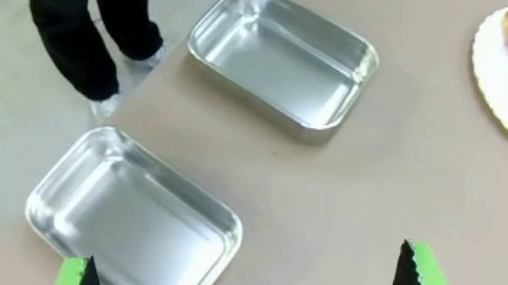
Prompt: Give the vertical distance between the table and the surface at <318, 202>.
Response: 0.0 inches

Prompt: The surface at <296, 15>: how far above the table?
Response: 1.6 inches

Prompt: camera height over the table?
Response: 20.0 inches

